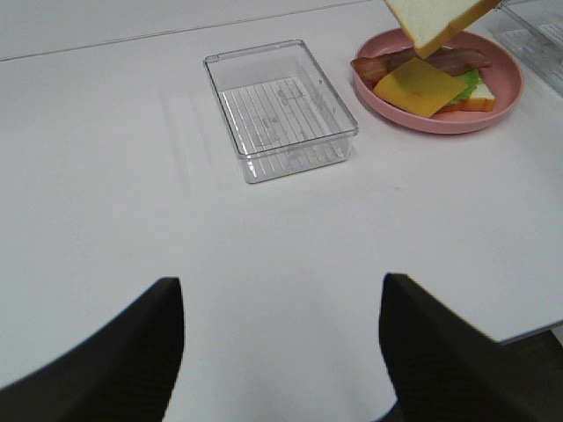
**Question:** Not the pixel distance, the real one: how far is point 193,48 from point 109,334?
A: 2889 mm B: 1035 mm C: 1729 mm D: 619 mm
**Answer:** D

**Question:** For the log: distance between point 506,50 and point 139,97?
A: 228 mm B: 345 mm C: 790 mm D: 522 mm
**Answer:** D

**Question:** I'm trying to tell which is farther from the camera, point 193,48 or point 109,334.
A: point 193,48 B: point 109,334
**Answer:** A

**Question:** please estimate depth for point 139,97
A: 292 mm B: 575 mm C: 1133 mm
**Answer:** B

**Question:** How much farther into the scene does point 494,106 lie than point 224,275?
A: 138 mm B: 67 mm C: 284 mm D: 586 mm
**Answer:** A

